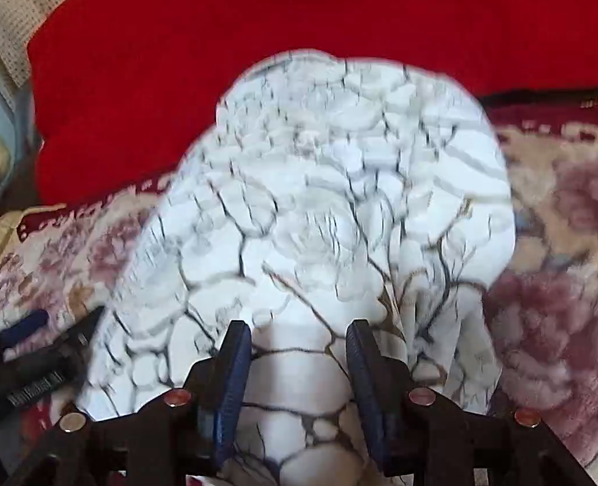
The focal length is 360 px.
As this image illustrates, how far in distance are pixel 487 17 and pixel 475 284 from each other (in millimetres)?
381

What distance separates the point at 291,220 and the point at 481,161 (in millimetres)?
103

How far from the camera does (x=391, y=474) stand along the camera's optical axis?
0.227 ft

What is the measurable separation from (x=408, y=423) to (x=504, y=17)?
0.46 metres

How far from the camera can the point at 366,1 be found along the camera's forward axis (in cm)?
37.8

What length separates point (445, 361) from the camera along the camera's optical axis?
0.13 meters

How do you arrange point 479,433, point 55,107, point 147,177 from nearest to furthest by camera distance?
point 479,433 < point 147,177 < point 55,107

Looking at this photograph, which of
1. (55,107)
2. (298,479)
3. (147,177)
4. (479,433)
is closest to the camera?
(479,433)

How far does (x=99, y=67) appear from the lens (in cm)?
57.4

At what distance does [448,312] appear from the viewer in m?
0.14

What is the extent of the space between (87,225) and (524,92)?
2.116 feet

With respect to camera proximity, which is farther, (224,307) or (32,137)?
(32,137)

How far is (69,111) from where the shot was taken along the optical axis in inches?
25.46

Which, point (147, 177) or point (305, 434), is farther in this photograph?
point (147, 177)

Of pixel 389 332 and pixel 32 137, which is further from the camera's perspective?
pixel 32 137

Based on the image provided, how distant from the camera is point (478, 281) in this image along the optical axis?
14.4cm

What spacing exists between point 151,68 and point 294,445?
608 millimetres

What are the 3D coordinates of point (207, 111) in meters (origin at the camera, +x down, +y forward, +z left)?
(-0.196, 0.496, 0.136)

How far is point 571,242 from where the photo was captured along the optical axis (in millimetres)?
207

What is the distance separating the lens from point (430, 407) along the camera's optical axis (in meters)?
0.08

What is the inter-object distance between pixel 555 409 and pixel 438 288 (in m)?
0.11

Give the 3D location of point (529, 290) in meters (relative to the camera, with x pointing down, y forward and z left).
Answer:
(0.032, 0.199, -0.152)

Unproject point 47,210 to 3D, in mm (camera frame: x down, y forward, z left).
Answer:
(-71, 687, 593)
